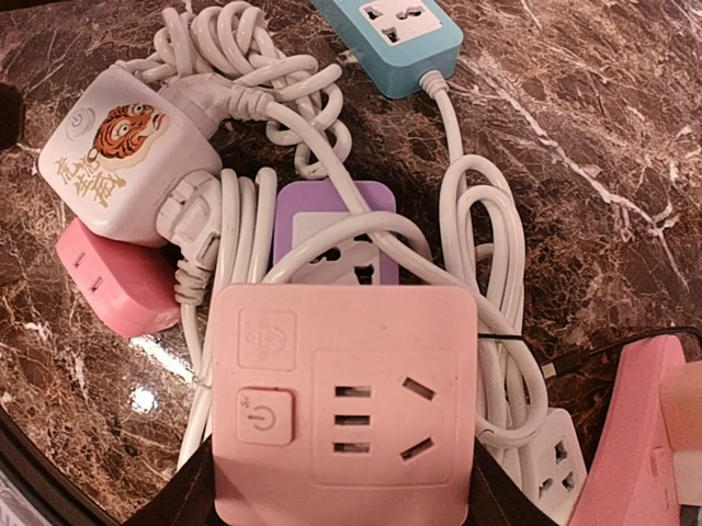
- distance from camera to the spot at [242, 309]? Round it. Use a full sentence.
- The spot at [242, 309] sits 8cm from the camera.
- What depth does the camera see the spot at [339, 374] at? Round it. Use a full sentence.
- The range from the camera to the spot at [339, 374] is 8cm.
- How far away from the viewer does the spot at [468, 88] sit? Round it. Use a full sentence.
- The range from the camera to the spot at [468, 88] is 19cm.
